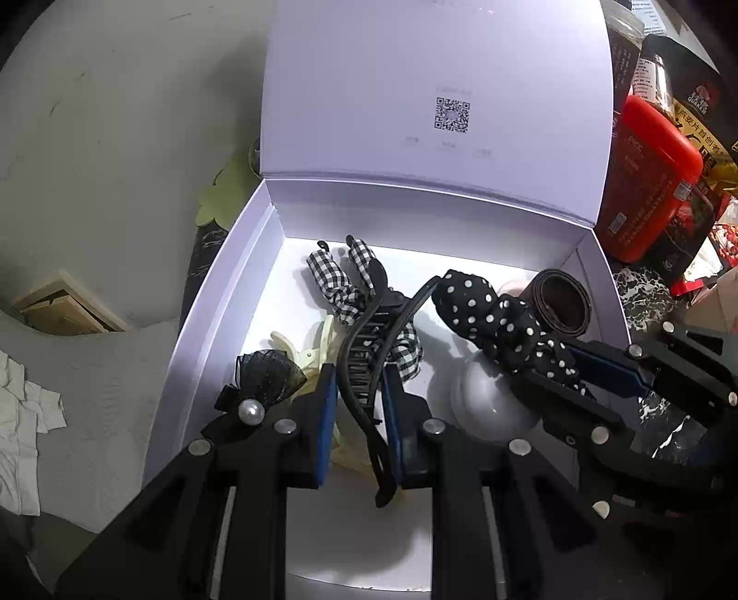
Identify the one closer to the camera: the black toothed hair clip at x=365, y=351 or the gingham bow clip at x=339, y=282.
the black toothed hair clip
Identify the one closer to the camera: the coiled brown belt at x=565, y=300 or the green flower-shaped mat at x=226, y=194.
the coiled brown belt
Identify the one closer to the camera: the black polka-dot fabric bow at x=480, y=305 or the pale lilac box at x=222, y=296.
the black polka-dot fabric bow
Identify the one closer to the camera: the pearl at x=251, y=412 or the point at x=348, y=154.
the pearl at x=251, y=412
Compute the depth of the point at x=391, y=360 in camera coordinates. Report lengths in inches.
approximately 5in
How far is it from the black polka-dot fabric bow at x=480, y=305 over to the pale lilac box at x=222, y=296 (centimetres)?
approximately 12cm
